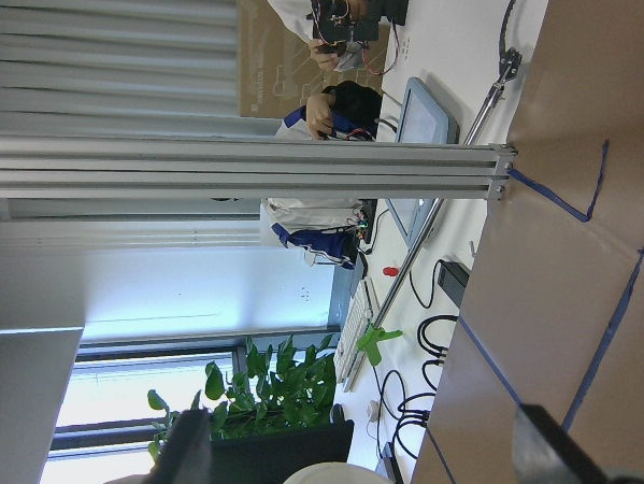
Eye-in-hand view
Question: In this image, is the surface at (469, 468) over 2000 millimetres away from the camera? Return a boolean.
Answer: false

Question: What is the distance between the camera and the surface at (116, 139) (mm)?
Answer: 498 millimetres or so.

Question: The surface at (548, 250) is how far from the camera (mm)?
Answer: 550 millimetres from the camera.

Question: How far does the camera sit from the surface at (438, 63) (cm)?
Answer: About 95.7 centimetres.

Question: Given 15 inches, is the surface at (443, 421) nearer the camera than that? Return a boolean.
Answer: false

